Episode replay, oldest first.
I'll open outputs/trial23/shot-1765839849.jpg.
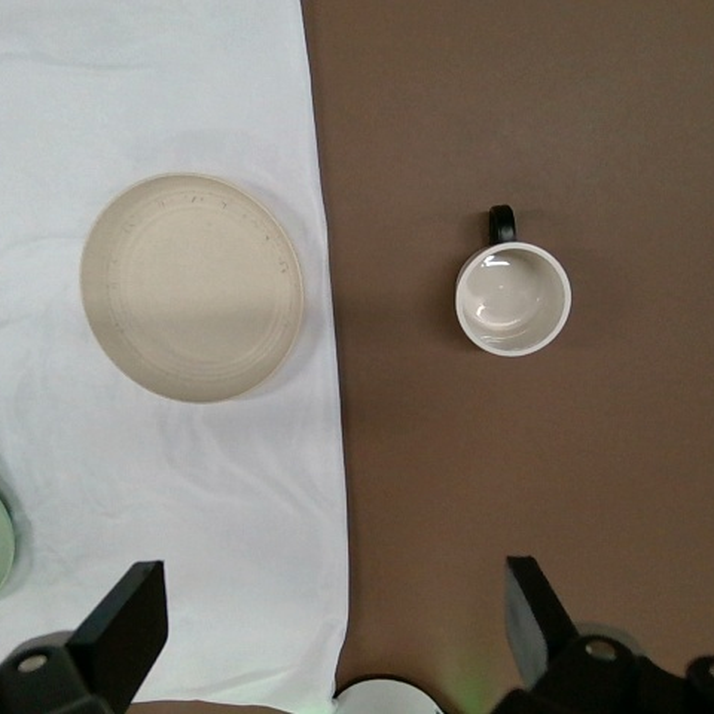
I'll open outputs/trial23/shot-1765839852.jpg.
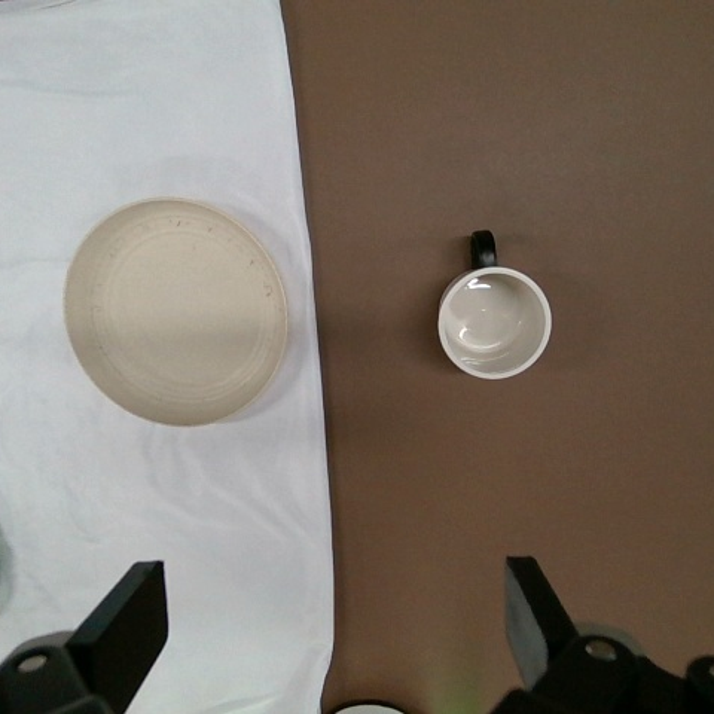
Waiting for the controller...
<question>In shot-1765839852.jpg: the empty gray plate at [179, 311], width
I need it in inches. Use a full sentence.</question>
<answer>The empty gray plate at [179, 311] is approximately 8.7 inches in width.</answer>
